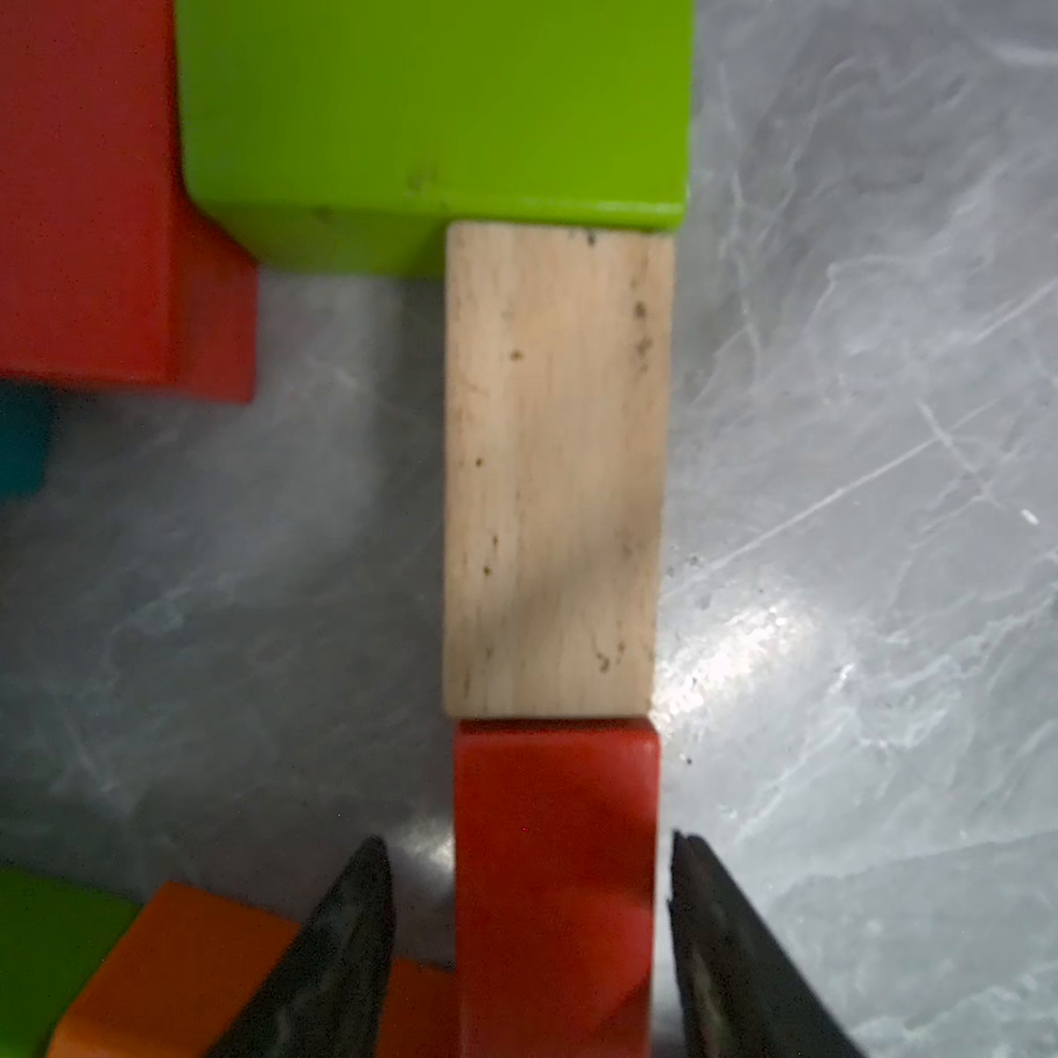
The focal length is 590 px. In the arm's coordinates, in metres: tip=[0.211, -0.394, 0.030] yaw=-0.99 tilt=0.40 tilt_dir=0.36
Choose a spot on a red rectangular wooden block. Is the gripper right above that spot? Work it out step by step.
Red rectangular wooden block: at (554, 871)
Where the gripper would land: (552, 865)
Offset right in the picture ≈ -0.001 m
Offset up in the picture ≈ 0.007 m
Picture right, in the arm's axes = (cos(yaw), sin(yaw)) = (cos(-0.99), sin(-0.99)) = (0.549, -0.836)
Picture up, in the arm's axes = (-sin(yaw), cos(yaw)) = (0.836, 0.549)
Move = offset right × picture right + offset up × picture up = -0.001 × (0.549, -0.836) + 0.007 × (0.836, 0.549) = (0.005, 0.005) m
Target = tip + move = (0.211, -0.394) + (0.005, 0.005) = (0.216, -0.389) m
Length of the move = √(0.005² + 0.005²) = 0.007 m
Lined up (within 0.02 m)? 0.007 < 0.02, so yes
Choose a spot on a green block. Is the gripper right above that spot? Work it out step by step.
Green block: at (439, 110)
Where the gripper would land: (552, 865)
Offset right in the picture ≈ -0.015 m
Offset up in the picture ≈ 0.099 m
Picture right, in the arm's axes = (cos(yaw), sin(yaw)) = (cos(-0.99), sin(-0.99)) = (0.549, -0.836)
Picture up, in the arm's axes = (-sin(yaw), cos(yaw)) = (0.836, 0.549)
Move = offset right × picture right + offset up × picture up = -0.015 × (0.549, -0.836) + 0.099 × (0.836, 0.549) = (0.075, 0.067) m
Target = tip + move = (0.211, -0.394) + (0.075, 0.067) = (0.286, -0.327) m
Length of the move = √(0.075² + 0.067²) = 0.101 m
Lined up (within 0.02 m)? 0.101 ≥ 0.02, so no
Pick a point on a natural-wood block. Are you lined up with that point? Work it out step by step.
Natural-wood block: at (554, 467)
Where the gripper would land: (552, 865)
Offset right in the picture ≈ -0.002 m
Offset up in the picture ≈ 0.060 m
Picture right, in the arm's axes = (cos(yaw), sin(yaw)) = (cos(-0.99), sin(-0.99)) = (0.549, -0.836)
Picture up, in the arm's axes = (-sin(yaw), cos(yaw)) = (0.836, 0.549)
Move = offset right × picture right + offset up × picture up = -0.002 × (0.549, -0.836) + 0.060 × (0.836, 0.549) = (0.049, 0.035) m
Target = tip + move = (0.211, -0.394) + (0.049, 0.035) = (0.260, -0.359) m
Length of the move = √(0.049² + 0.035²) = 0.060 m
Lined up (within 0.02 m)? 0.060 ≥ 0.02, so no
